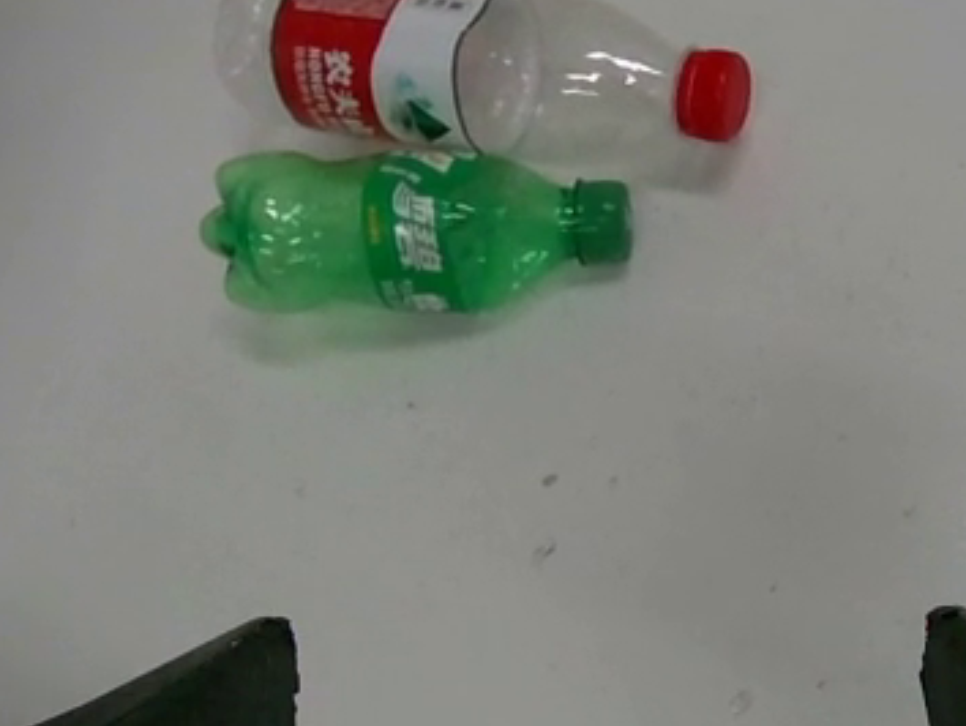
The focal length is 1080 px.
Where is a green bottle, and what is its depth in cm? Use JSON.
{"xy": [407, 230], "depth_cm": 37.6}
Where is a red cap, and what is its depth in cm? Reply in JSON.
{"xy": [710, 77], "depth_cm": 37.6}
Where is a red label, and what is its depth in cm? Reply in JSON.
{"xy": [328, 25], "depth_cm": 40.5}
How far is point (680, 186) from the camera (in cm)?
41.1
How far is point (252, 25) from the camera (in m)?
0.423
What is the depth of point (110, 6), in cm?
54.4
